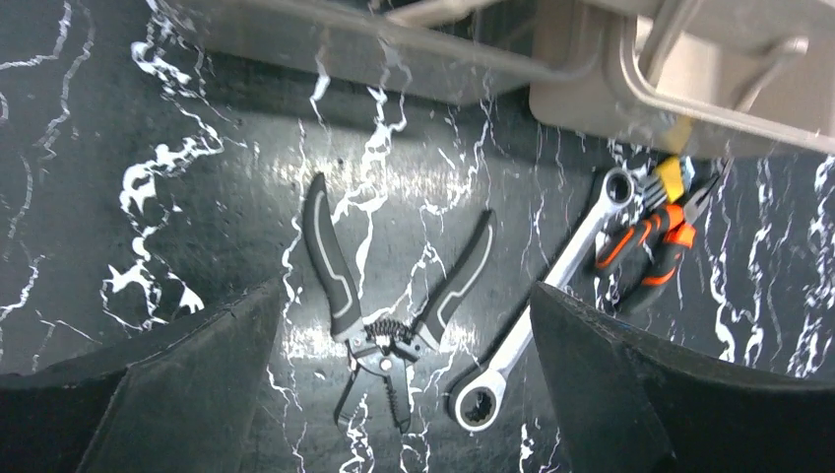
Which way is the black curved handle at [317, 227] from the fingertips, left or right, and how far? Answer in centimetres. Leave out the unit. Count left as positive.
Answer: +5.4
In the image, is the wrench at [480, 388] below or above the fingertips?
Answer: below
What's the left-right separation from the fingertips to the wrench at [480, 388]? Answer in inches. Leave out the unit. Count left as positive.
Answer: -2.0
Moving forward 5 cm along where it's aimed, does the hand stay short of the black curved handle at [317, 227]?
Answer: yes
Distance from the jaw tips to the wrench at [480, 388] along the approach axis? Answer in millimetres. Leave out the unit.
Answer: 28
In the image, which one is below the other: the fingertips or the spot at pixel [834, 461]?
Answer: the spot at pixel [834, 461]
